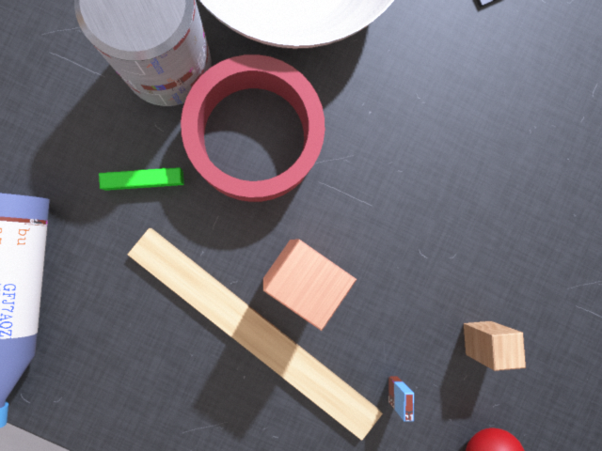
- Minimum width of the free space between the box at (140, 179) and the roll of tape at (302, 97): 0.010 m
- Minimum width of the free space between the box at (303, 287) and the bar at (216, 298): 0.023 m
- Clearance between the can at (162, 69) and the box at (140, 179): 0.048 m
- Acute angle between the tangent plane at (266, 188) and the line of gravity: 90°
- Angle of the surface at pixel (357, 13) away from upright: 35°
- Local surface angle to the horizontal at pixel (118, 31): 0°
